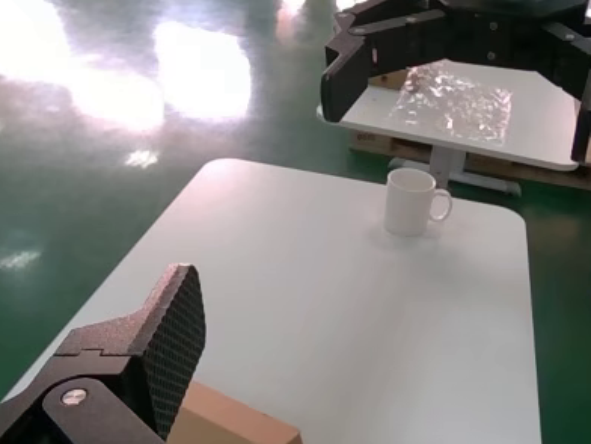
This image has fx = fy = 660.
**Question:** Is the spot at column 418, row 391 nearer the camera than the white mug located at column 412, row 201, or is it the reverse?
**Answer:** The spot at column 418, row 391

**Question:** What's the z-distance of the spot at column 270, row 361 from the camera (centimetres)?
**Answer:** 81 centimetres

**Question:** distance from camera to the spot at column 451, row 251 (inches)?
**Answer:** 41 inches

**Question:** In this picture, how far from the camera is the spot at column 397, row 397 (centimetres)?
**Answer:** 76 centimetres

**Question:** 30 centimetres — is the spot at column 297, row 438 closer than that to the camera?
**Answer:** No

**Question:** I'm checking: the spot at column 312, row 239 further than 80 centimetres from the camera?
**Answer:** Yes

